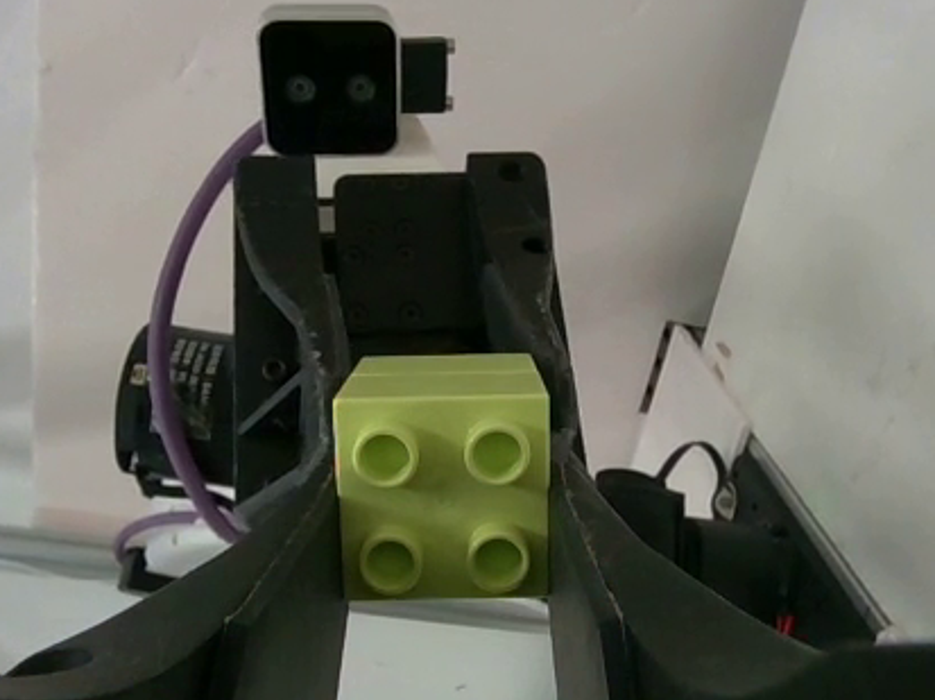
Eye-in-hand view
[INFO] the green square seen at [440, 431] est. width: 3.1 centimeters
